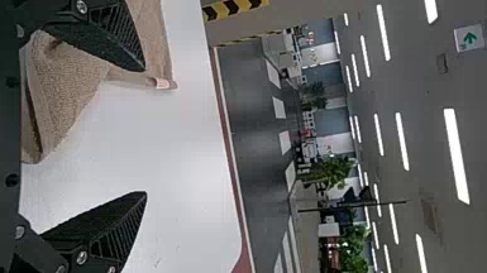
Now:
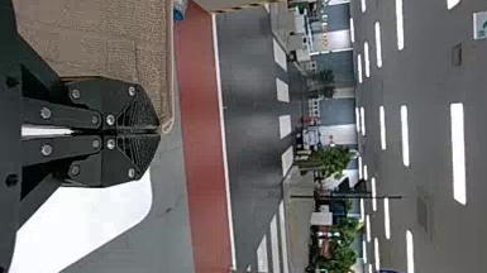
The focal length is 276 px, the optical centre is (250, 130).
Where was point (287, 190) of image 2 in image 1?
[294, 205]
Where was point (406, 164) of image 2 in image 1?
[406, 168]
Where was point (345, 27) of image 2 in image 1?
[331, 40]
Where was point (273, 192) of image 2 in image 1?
[282, 209]
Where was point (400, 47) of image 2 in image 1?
[387, 58]
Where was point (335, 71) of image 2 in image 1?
[325, 82]
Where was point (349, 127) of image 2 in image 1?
[345, 135]
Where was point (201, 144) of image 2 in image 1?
hidden
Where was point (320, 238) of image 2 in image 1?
[329, 249]
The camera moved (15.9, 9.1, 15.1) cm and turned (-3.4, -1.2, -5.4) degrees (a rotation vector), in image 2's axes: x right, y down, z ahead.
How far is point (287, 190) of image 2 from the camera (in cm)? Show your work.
Match in image 1: (294, 205)
Lens distortion: small
Corrected for the turn = (294, 205) rotated by (3.4, 1.2, 5.4) degrees = (293, 192)
Parallax in x = 293 - 287 = 6 px, too small to triangulate
Depth: about 661.4 cm
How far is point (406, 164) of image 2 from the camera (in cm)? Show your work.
Match in image 1: (406, 168)
Lens distortion: small
Corrected for the turn = (406, 168) rotated by (3.4, 1.2, 5.4) degrees = (409, 167)
Parallax in x = 409 - 406 = 3 px, too small to triangulate
Depth: about 569.7 cm
